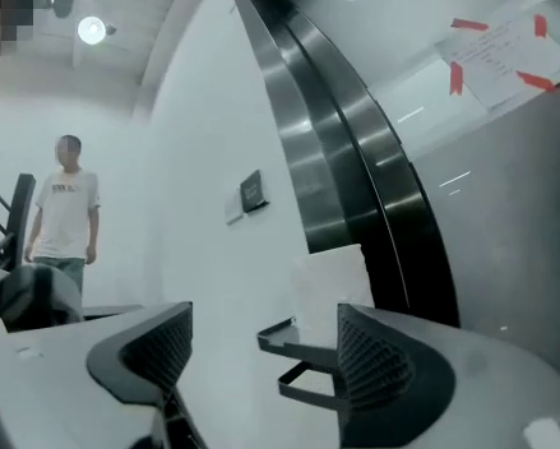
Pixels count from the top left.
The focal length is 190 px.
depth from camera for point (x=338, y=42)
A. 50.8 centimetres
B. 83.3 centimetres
A
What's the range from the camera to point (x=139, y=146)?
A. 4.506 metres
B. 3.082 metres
B
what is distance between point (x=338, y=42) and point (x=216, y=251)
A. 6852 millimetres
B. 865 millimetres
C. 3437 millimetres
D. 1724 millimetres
B
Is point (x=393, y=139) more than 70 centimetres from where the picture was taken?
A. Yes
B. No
B
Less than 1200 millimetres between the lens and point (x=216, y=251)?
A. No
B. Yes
B
